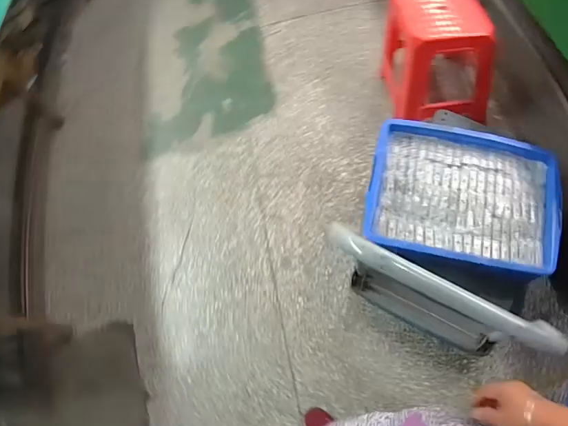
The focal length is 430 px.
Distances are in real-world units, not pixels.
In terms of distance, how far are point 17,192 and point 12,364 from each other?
0.830 m

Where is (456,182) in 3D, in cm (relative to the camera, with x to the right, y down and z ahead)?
(47.6, -9.4, 111.1)

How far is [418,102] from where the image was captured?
137.5cm

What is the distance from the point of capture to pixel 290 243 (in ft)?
4.794

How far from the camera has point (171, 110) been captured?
178.6 cm

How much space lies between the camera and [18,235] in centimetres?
173.2

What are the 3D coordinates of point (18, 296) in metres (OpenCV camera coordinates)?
(-1.243, 0.353, 1.664)

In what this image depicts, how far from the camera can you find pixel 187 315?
1.459m

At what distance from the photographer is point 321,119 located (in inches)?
63.08

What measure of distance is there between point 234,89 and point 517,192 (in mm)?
1195

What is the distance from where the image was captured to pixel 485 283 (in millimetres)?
1090

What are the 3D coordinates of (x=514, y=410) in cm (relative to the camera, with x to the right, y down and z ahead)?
(28.2, 23.5, 41.9)

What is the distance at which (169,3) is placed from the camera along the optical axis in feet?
6.663

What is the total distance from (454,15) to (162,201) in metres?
1.258

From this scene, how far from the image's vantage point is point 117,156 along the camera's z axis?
1.751m
